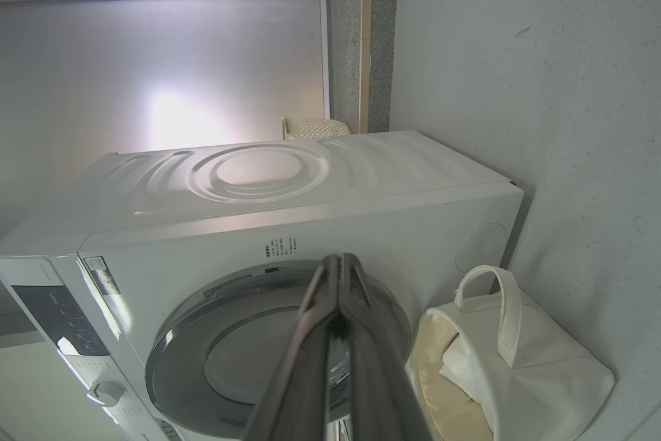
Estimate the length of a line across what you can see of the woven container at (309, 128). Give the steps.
True size ~ 25.1 cm
Edges: (282, 128), (349, 128)
Size in the image = 349 - 282 = 67 px
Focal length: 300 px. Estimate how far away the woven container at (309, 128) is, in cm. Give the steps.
Distance from the camera = focal length * true size / size in the image = 300 * 25.1 / 67 = 112.4 cm
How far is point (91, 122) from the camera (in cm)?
109.7
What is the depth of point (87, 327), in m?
0.46
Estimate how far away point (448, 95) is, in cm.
75.4
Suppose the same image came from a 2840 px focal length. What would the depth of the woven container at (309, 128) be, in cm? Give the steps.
Distance from the camera = focal length * true size / size in the image = 2840 * 25.1 / 67 = 1063.9 cm
